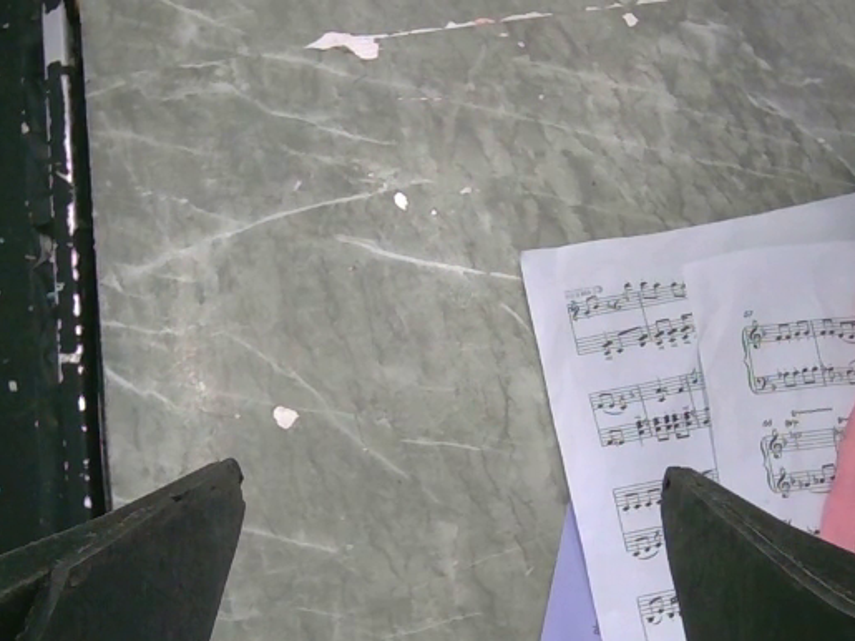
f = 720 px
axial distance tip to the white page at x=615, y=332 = 13.5 cm
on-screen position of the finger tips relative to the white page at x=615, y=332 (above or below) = below
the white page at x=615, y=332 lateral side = right
